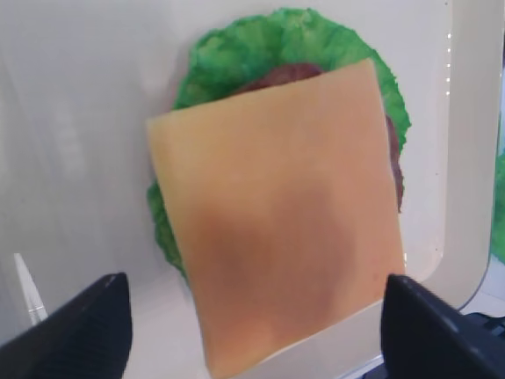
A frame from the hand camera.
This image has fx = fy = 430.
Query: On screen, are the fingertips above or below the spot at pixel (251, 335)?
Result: Above
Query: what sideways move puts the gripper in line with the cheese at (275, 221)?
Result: 0.006 metres to the right
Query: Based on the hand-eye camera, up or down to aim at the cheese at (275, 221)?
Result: Up
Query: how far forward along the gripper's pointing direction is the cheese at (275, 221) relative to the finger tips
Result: 0.022 metres
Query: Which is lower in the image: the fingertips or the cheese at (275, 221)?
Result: The fingertips
